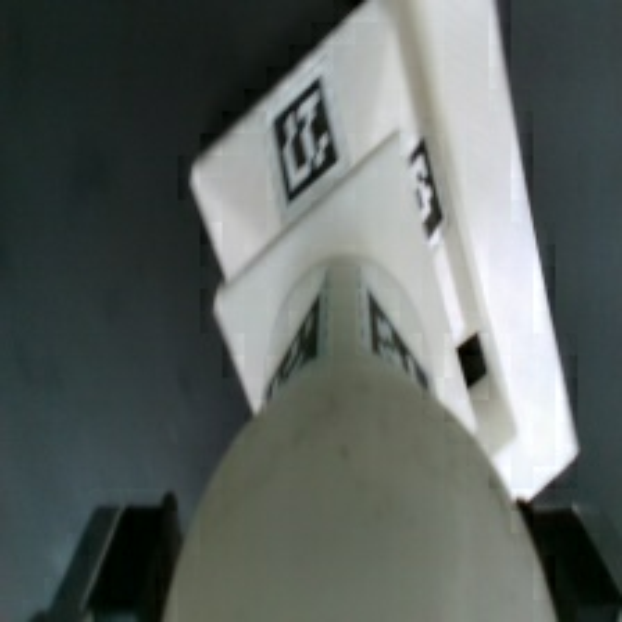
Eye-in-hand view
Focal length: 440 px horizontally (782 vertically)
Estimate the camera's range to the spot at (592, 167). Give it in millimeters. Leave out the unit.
185

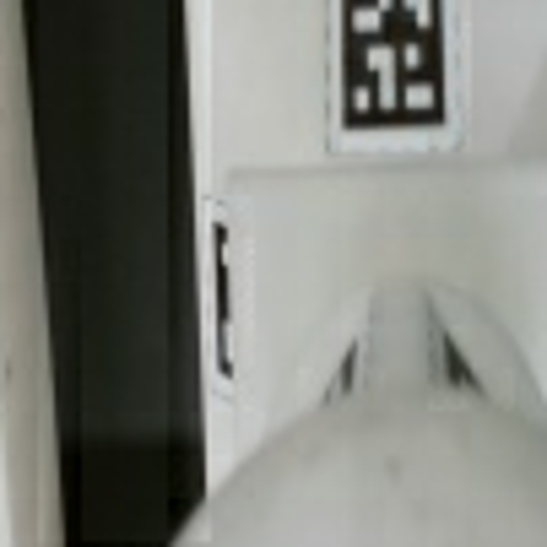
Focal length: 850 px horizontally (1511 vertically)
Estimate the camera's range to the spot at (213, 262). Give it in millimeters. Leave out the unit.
186

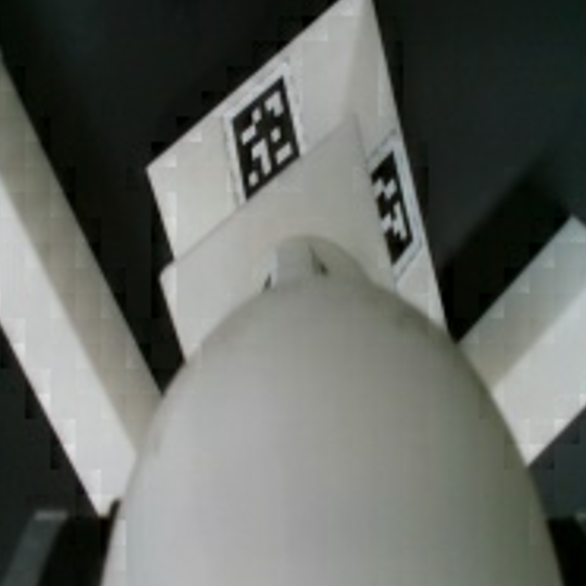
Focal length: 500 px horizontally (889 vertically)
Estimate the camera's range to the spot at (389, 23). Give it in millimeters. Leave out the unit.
173

